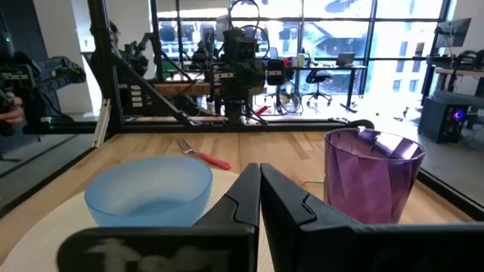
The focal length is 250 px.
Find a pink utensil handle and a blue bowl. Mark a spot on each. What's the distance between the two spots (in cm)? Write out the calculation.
Pink utensil handle: pixel (221, 162), depth ≈ 54.6 cm
Blue bowl: pixel (150, 193), depth ≈ 41.2 cm
Difference in the image plane ≈ 11.4 cm
Depth difference = 54.6 - 41.2 = 13.4 cm
Distance = √(difference in the image plane² + depth difference²) = √(11.4² + 13.4²) = 17.6 cm
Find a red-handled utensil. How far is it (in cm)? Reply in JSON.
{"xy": [187, 149], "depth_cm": 62.9}
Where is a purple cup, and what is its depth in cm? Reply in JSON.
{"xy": [373, 159], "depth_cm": 19.8}
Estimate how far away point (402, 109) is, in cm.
405.2
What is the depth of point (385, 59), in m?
4.54
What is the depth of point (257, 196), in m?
0.07
